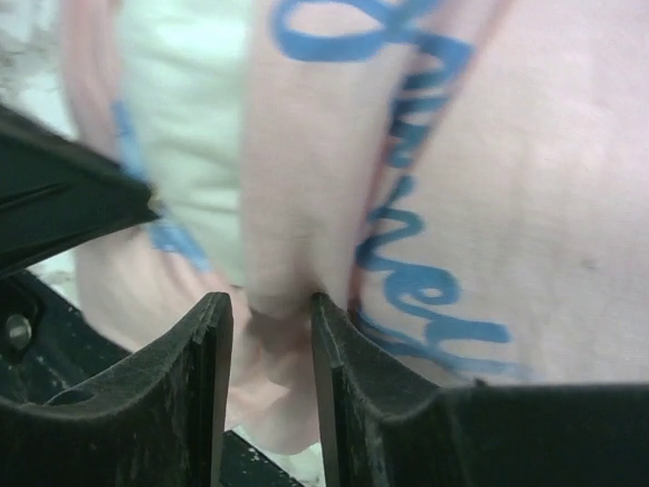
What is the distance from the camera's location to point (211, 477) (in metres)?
0.102

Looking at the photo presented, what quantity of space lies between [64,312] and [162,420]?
1.271 ft

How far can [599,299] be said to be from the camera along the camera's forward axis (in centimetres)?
14.8

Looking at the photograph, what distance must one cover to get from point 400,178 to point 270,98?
48 mm

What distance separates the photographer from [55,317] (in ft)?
1.311

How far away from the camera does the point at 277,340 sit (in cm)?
17.9

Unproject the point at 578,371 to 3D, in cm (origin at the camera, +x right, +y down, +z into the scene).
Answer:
(7.8, 3.9, 15.4)

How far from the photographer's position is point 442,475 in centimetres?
3.3

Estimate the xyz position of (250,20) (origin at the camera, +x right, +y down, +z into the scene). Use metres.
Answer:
(-0.020, -0.061, 0.130)

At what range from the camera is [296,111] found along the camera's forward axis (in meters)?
0.135

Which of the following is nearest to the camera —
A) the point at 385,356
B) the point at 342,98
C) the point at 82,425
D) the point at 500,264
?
the point at 82,425

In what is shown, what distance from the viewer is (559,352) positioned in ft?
0.511

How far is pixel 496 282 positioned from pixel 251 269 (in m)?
0.077

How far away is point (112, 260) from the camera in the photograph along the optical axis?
0.692 feet

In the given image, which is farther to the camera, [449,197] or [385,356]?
[449,197]

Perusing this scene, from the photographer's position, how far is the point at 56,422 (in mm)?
40

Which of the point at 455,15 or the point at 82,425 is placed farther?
the point at 455,15

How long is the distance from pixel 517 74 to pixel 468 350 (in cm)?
8.6

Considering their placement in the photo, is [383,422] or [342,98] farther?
[342,98]

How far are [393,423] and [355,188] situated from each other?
4.10 inches

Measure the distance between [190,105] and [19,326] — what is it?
1.202ft

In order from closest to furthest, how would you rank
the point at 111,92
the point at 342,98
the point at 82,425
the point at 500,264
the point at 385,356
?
the point at 82,425, the point at 385,356, the point at 342,98, the point at 500,264, the point at 111,92

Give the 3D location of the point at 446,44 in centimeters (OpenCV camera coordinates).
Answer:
(3.4, -5.6, 13.9)
